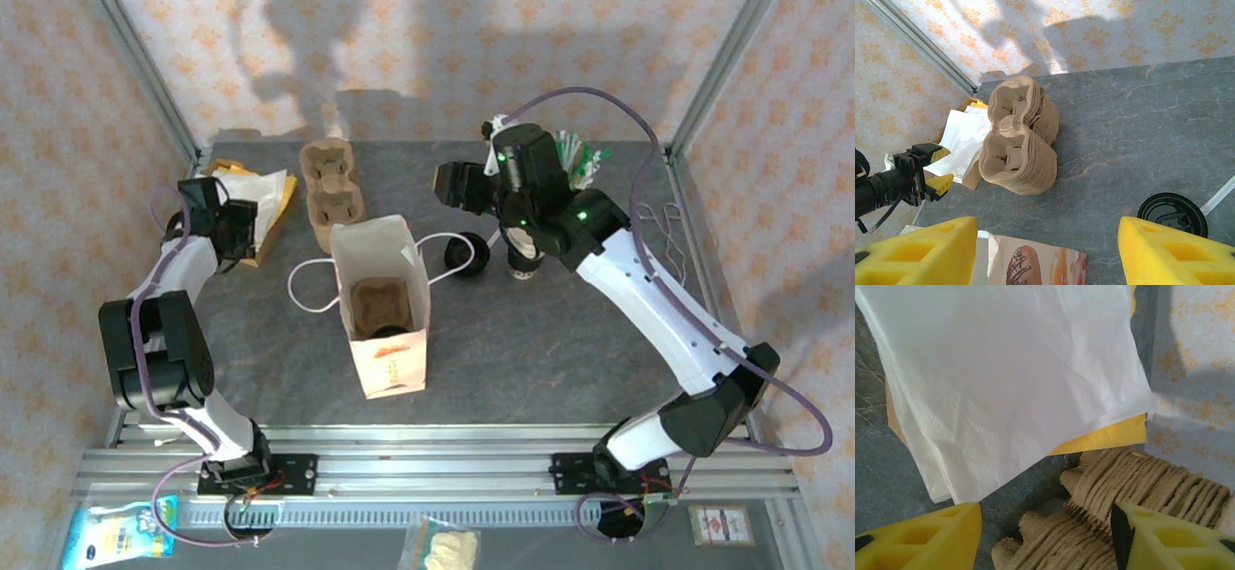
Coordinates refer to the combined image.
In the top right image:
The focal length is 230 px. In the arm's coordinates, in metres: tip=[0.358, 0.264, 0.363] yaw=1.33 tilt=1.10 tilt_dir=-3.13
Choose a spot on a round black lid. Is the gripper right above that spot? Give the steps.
Round black lid: at (1172, 214)
Where the gripper would land: (1149, 275)
Error right in the image ≈ 0.055 m
Error up in the image ≈ 0.076 m
Image right, in the arm's axes = (cos(yaw), sin(yaw)) = (cos(1.33), sin(1.33)) = (0.238, 0.971)
Image up, in the arm's axes = (-sin(yaw), cos(yaw)) = (-0.971, 0.238)
Move = error right × image right + error up × image up = 0.055 × (0.238, 0.971) + 0.076 × (-0.971, 0.238) = (-0.061, 0.071) m
Target = tip + move = (0.358, 0.264) + (-0.061, 0.071) = (0.297, 0.335) m
Distance to move = √((-0.061)² + 0.071²) = 0.094 m
Lined up (within 0.02 m)? 0.094 ≥ 0.02, so no
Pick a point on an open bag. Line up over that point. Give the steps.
Open bag: at (1033, 264)
Where the gripper would land: (1149, 275)
Error right in the image ≈ -0.089 m
Error up in the image ≈ 0.003 m
Image right, in the arm's axes = (cos(yaw), sin(yaw)) = (cos(1.33), sin(1.33)) = (0.238, 0.971)
Image up, in the arm's axes = (-sin(yaw), cos(yaw)) = (-0.971, 0.238)
Move = error right × image right + error up × image up = -0.089 × (0.238, 0.971) + 0.003 × (-0.971, 0.238) = (-0.024, -0.086) m
Target = tip + move = (0.358, 0.264) + (-0.024, -0.086) = (0.334, 0.178) m
Distance to move = √((-0.024)² + (-0.086)²) = 0.089 m
Lined up before moving (within 0.02 m)? 0.089 ≥ 0.02, so no
